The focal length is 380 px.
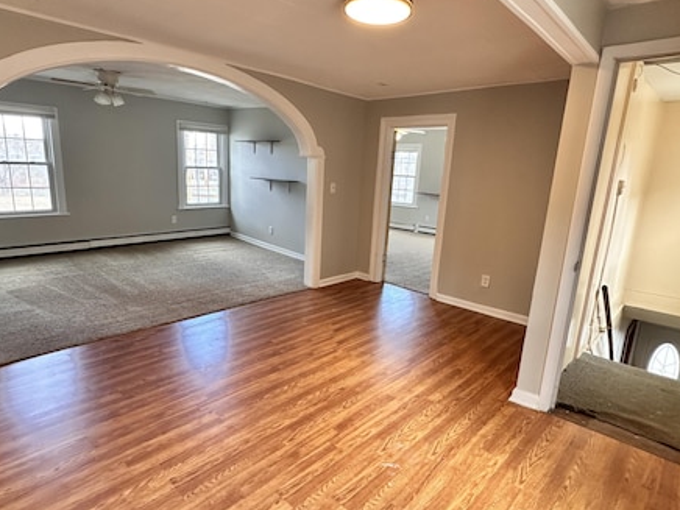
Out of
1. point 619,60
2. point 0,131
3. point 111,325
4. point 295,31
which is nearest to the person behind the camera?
point 619,60

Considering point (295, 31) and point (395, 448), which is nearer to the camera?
point (395, 448)

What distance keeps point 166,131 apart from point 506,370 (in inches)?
247

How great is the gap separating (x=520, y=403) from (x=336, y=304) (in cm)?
206

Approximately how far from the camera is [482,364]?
312cm

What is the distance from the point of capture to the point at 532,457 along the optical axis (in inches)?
83.9

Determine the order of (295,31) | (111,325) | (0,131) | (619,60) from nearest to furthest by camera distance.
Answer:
(619,60), (295,31), (111,325), (0,131)

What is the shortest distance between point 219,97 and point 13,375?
475cm

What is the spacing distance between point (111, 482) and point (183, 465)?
0.31m

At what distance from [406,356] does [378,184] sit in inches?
96.4

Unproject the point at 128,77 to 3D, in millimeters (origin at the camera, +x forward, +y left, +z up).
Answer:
(4784, 2768, 2313)

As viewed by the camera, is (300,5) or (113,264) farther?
(113,264)

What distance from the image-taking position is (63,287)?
4182 mm

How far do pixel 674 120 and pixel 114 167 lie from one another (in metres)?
7.76

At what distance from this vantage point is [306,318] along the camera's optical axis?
376cm

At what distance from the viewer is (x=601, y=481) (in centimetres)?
200

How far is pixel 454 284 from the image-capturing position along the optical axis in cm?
443

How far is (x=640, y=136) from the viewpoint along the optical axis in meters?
3.80

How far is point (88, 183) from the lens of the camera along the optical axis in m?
5.78

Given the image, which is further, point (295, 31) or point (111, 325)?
point (111, 325)

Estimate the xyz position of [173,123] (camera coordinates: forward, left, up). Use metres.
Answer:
(6.50, 2.94, 2.30)

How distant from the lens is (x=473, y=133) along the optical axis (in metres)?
4.06

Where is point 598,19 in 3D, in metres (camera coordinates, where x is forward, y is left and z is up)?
(1.98, -1.28, 1.18)
